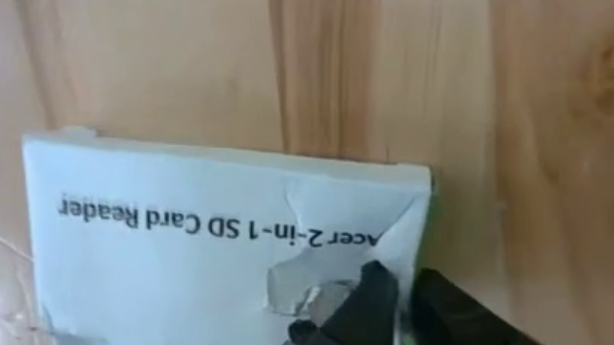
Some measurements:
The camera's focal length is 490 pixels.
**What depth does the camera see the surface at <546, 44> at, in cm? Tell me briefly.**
Seen from the camera, the surface at <546, 44> lies at a depth of 7.4 cm.

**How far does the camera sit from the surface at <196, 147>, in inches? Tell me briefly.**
The distance from the camera to the surface at <196, 147> is 3.6 in.

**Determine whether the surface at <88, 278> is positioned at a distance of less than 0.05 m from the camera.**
No.

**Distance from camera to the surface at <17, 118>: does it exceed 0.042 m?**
Yes.

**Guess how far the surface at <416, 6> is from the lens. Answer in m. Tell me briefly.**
From the lens, the surface at <416, 6> is about 0.076 m away.

